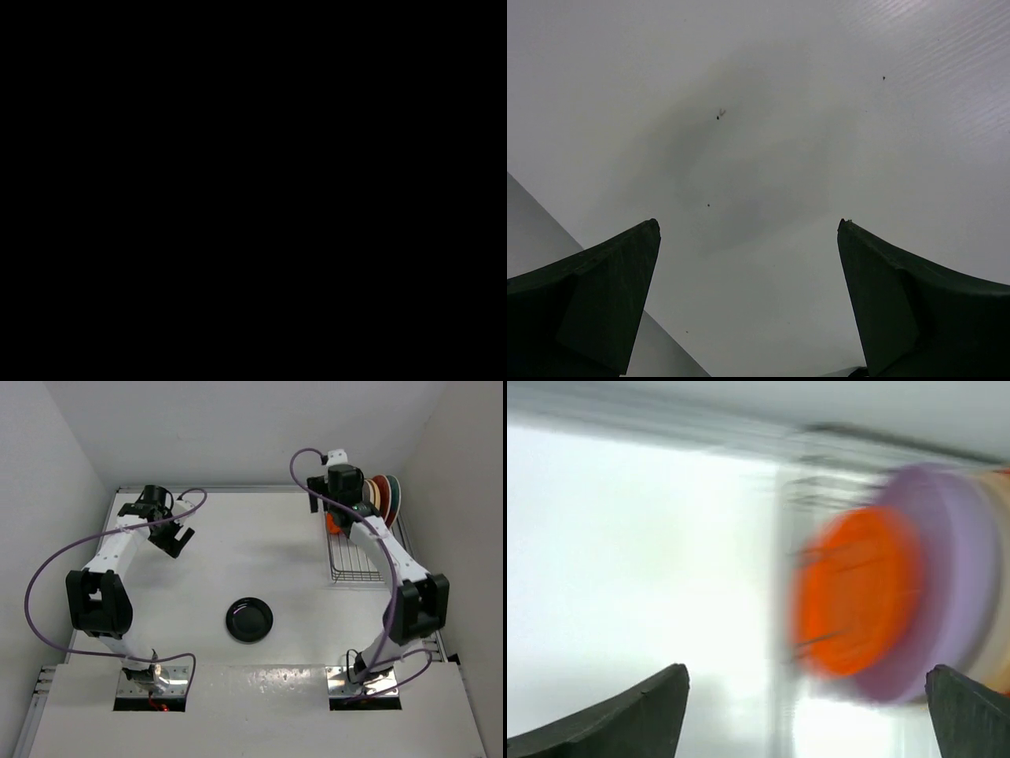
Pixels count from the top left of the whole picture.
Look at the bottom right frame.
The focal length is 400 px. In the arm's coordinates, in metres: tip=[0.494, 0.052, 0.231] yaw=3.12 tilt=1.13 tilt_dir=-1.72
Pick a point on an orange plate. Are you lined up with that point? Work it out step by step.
Orange plate: pixel (849, 597)
Going straight down, the gripper lands at: (740, 703)
Gap right in the picture ≈ 0.071 m
Gap up in the picture ≈ 0.079 m
Picture right, in the arm's axes = (cos(yaw), sin(yaw)) = (cos(3.12), sin(3.12)) = (-1.000, 0.022)
Picture up, in the arm's axes = (-sin(yaw), cos(yaw)) = (-0.022, -1.000)
Move = gap right × picture right + gap up × picture up = 0.071 × (-1.000, 0.022) + 0.079 × (-0.022, -1.000) = (-0.073, -0.077) m
Target = tip + move = (0.494, 0.052) + (-0.073, -0.077) = (0.421, -0.025) m
Distance to move = √((-0.073)² + (-0.077)²) = 0.106 m
Lined up (within 0.02 m)? 0.106 ≥ 0.02, so no
